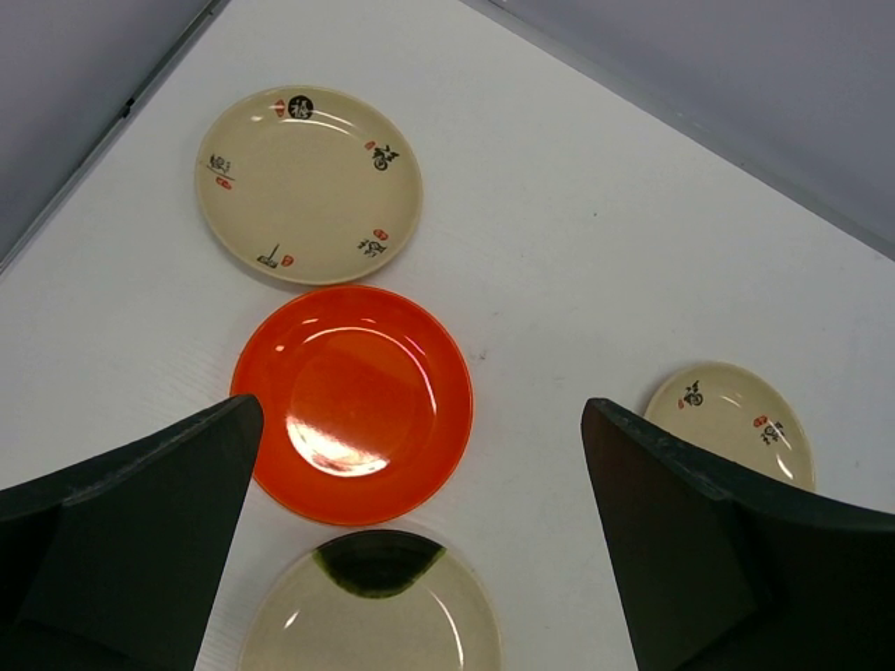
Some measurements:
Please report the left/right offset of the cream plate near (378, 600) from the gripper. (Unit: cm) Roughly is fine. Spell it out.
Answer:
Left by three centimetres
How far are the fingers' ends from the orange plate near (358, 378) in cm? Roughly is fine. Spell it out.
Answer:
Twenty-two centimetres
